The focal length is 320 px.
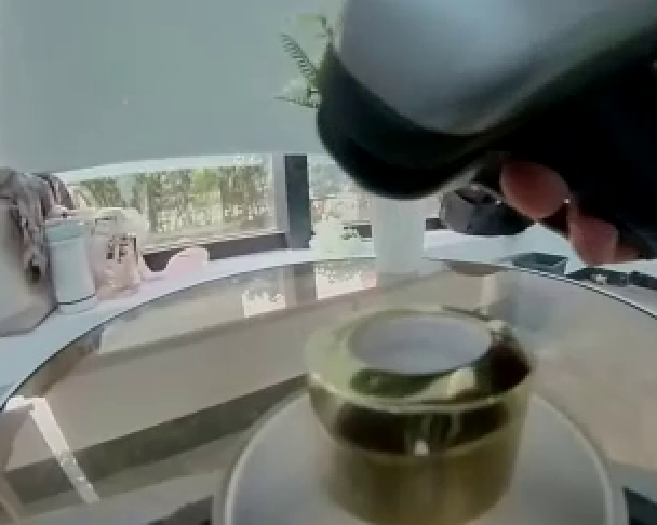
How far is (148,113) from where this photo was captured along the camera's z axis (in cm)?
78.4

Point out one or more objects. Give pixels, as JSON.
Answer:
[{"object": "small container", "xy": [420, 443]}]

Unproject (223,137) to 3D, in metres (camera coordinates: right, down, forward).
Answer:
(-0.288, -0.337, 0.882)

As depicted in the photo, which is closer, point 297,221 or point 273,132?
point 273,132

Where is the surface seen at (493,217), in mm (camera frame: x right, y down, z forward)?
(601, -181, 1104)

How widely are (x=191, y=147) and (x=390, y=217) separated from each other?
2.121 feet

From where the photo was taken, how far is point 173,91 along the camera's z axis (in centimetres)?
80.1

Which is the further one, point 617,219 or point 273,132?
point 273,132

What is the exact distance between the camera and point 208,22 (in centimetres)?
79.5

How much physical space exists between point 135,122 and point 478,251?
3.745 feet

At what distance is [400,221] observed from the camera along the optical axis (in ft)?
1.450

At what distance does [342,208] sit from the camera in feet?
3.993

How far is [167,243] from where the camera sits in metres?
0.993

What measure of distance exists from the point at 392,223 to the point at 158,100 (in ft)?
2.364

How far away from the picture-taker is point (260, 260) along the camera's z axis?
97.6 centimetres

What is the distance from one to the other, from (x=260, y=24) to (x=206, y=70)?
205mm

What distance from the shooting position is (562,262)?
1127mm
